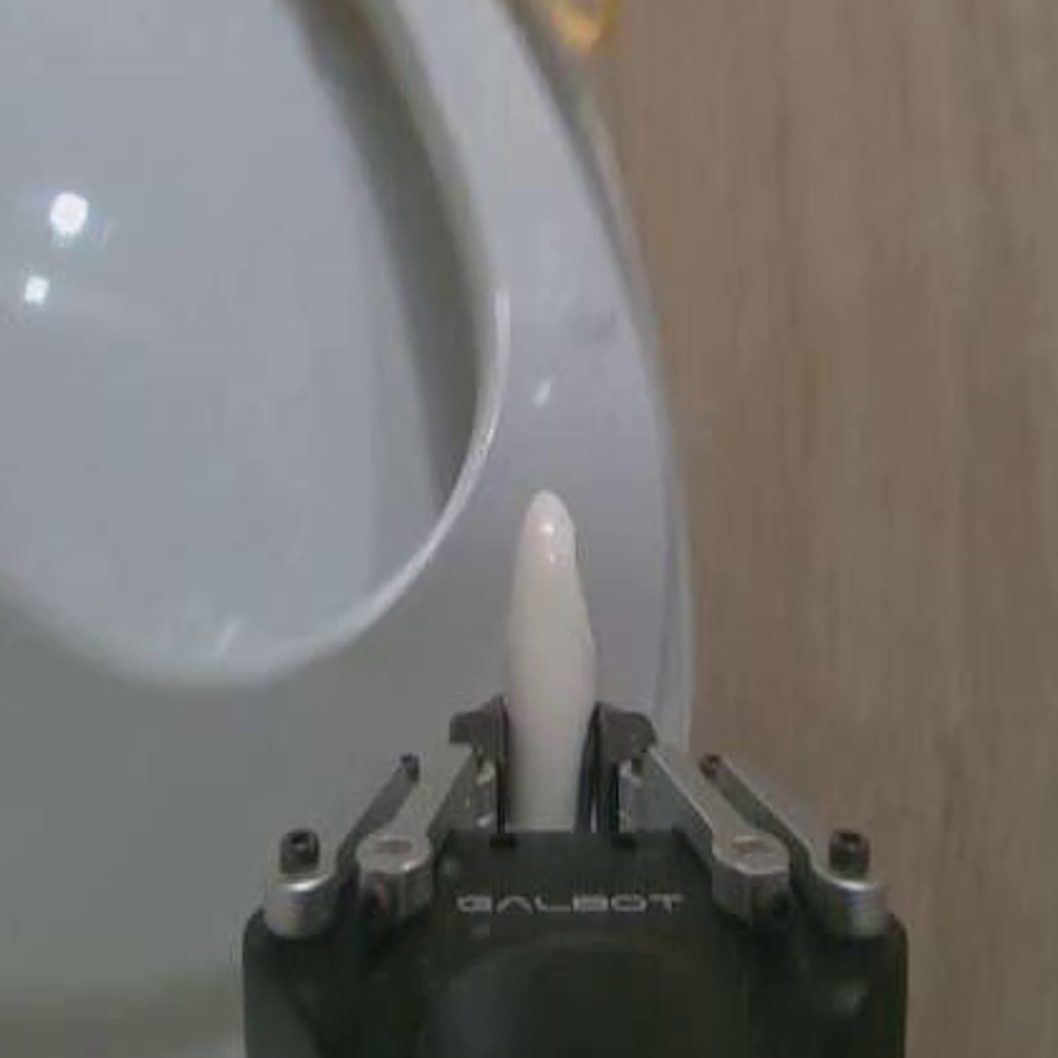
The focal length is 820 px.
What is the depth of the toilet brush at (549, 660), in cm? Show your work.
Physical size ≈ 2.0 cm
Opposite edges: (508, 660), (594, 660)
Size in pixels = 594 - 508 = 86 px
Depth = focal length · physical size / size in pixels = 820 · 2.0 / 86 = 19.1 cm
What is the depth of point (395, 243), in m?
0.357
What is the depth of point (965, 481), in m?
0.565
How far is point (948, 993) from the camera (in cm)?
53.0
